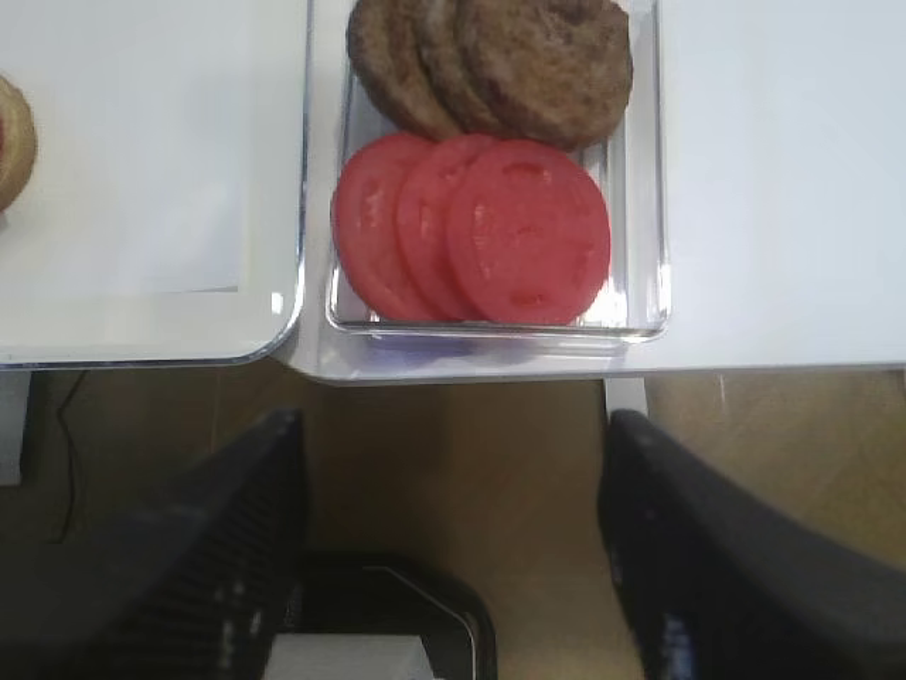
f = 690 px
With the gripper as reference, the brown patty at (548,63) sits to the right.
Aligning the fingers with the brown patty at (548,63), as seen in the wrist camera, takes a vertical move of 6.0 centimeters up.
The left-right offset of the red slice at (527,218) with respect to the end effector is 3.2 centimeters to the right.
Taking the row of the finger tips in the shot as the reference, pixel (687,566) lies below it.
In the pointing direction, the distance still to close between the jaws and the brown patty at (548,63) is 21.3 centimeters.
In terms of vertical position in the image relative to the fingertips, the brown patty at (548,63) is further up.
